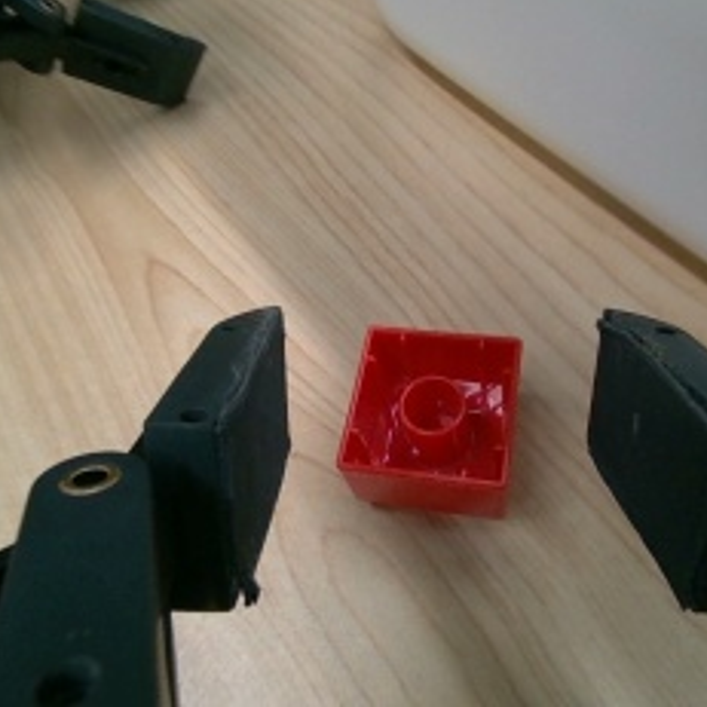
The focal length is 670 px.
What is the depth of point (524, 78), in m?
0.165
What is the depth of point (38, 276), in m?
0.195
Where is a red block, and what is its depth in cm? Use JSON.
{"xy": [436, 393], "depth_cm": 13.3}
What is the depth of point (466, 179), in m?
0.189
